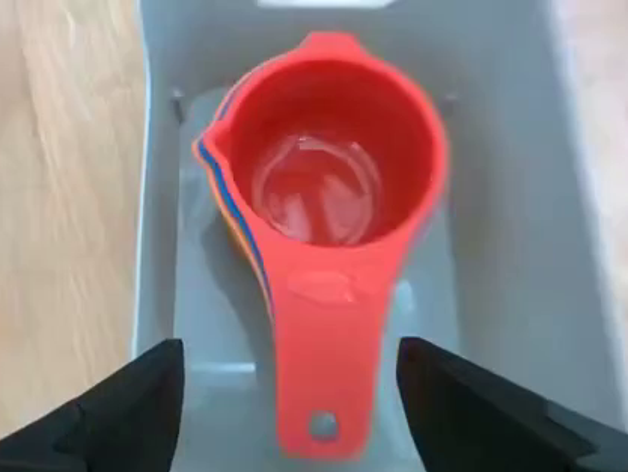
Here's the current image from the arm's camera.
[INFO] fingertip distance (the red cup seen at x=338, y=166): 4.0 inches
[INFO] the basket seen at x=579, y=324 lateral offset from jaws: 3.8 inches right
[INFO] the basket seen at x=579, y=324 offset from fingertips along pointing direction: 1.6 inches
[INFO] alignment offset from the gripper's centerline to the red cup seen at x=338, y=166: 1.0 inches right, 1.1 inches up
